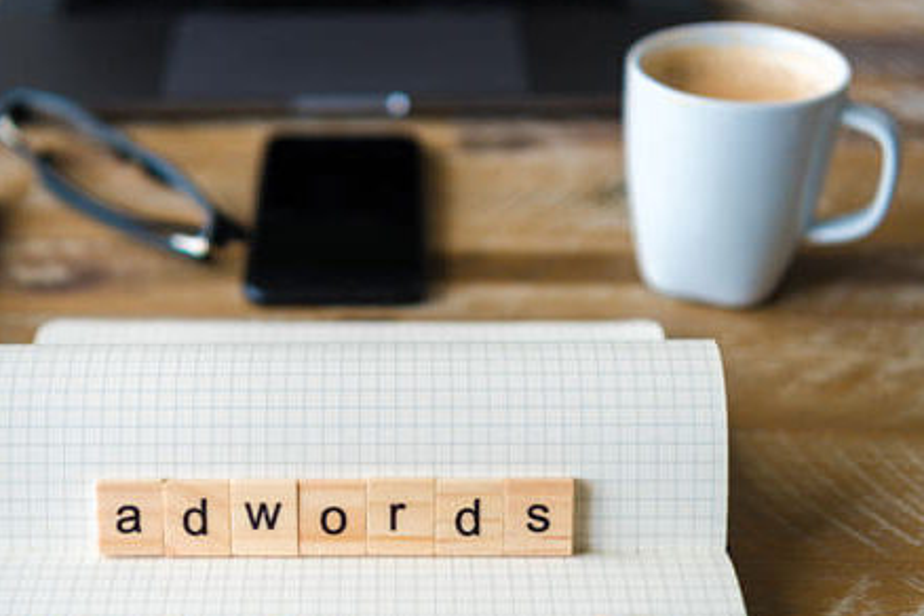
Along the optical axis, the laptop trackpad at (342, 55) is offset behind the white ceramic mug at (739, 169) by 0.174 m.
From the viewpoint of this photo, the eyeglasses is 0.796 m away.
The real-world distance between the eyeglasses at (123, 152) and the grid pattern paper at (344, 431) is approximately 0.247 m.
